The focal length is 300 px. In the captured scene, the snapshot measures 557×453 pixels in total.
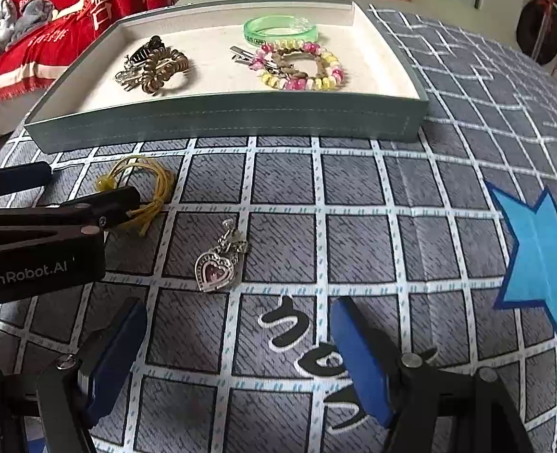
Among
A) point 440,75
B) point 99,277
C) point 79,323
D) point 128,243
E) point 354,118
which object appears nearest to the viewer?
point 99,277

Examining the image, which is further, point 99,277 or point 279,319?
point 279,319

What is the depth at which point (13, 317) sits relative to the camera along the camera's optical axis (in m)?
0.116

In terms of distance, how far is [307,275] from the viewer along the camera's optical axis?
134 mm

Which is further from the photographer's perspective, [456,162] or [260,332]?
[456,162]

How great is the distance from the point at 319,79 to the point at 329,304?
0.527 ft

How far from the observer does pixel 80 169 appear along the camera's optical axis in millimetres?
173

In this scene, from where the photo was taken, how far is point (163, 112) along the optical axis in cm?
16.1

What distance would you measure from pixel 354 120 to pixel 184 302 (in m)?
0.139

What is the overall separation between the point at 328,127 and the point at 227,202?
7.8 centimetres

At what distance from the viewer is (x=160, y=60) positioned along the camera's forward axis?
0.215 meters

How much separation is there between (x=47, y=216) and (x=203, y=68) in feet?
0.632

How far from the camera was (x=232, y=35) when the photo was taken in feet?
0.865

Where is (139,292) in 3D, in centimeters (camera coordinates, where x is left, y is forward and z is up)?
(6.6, 12.9, -3.2)

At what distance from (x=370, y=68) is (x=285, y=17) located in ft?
0.387

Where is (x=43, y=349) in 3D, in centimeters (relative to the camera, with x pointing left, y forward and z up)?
(12.0, 10.8, -6.6)

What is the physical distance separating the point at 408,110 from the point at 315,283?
0.116 m

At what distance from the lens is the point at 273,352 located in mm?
117

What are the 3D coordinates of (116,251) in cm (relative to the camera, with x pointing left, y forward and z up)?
(8.5, 14.0, -1.4)

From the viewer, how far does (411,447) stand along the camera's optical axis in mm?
47

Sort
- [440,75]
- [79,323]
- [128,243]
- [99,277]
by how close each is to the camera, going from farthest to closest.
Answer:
[440,75] → [128,243] → [79,323] → [99,277]

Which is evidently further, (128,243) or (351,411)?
(128,243)

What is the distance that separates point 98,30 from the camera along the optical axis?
1.923 feet
